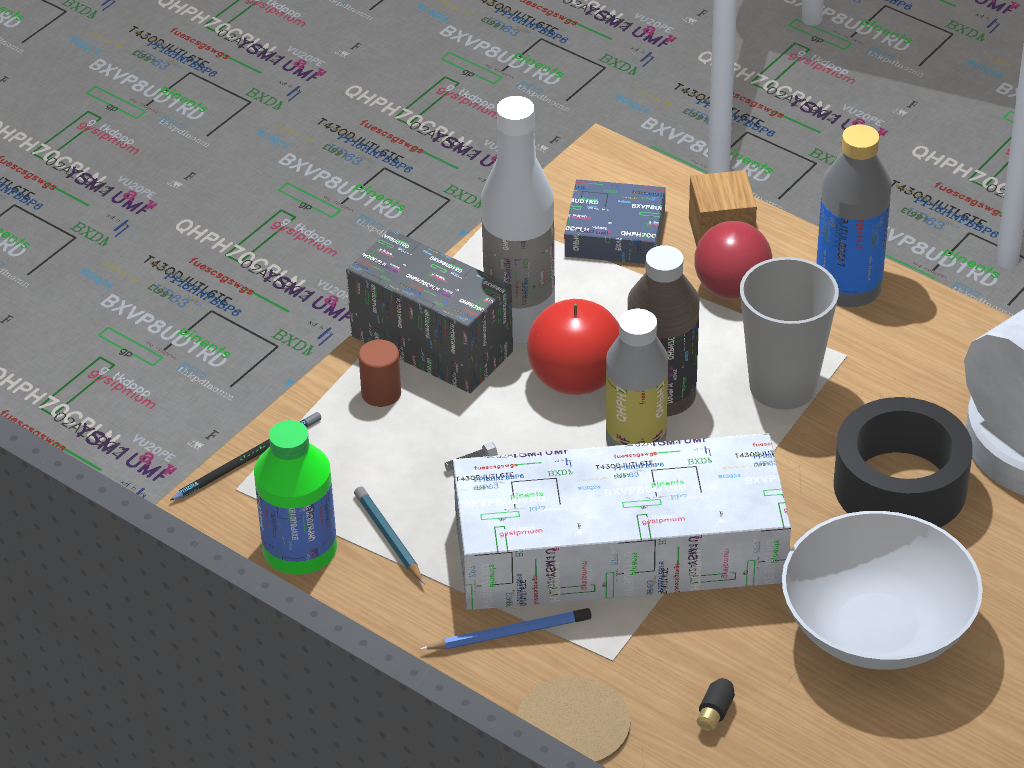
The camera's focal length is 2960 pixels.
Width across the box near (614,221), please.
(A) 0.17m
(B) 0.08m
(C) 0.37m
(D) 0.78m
B
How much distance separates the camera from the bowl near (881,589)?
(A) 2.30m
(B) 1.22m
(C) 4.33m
A
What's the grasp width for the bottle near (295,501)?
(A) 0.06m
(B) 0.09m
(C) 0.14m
A
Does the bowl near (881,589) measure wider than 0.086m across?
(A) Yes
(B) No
A
